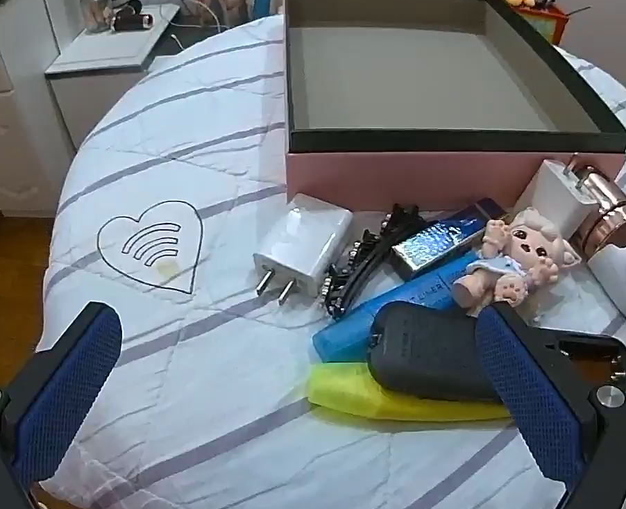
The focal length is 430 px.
Q1. Quick one: depth of the point at (243,367)? Measure in millimetres. Answer in JSON.
A1. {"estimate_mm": 196}

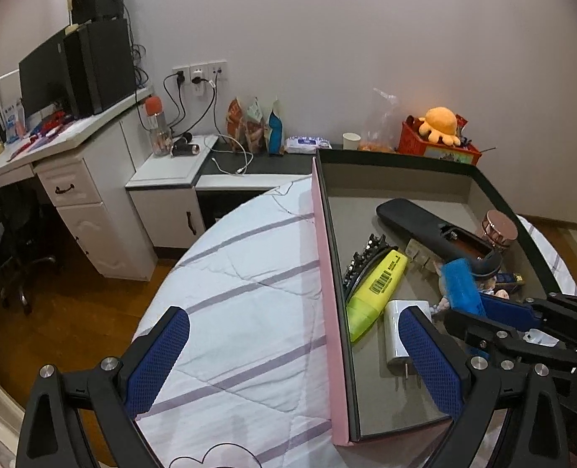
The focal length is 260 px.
Q2. Quick one: depth of the point at (257,198)? Measure in millimetres. Answer in JSON.
A2. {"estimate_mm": 316}

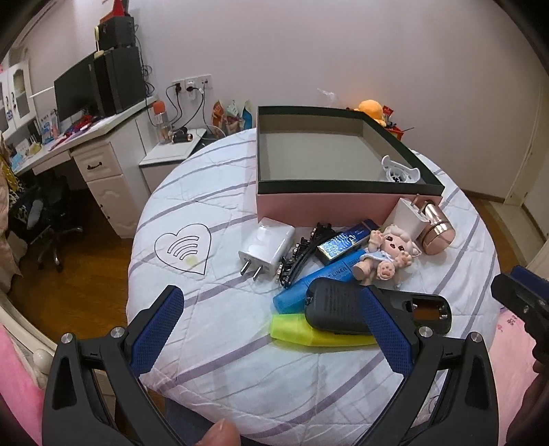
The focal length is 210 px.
Q3. Quick one: depth of the point at (435,211)? Measure in millimetres. Answer in JSON.
A3. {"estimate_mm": 192}

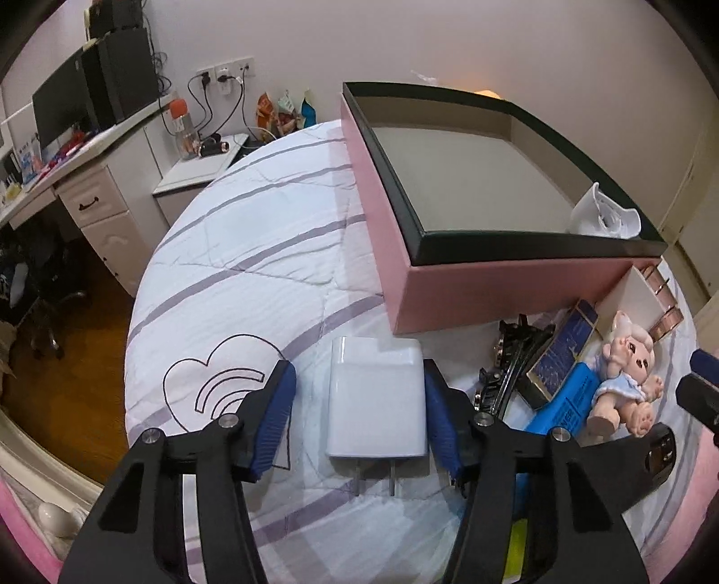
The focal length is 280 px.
Q4. Quick one: depth of the point at (385,77)? Measure in millimetres. Answer in JSON.
A4. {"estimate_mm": 833}

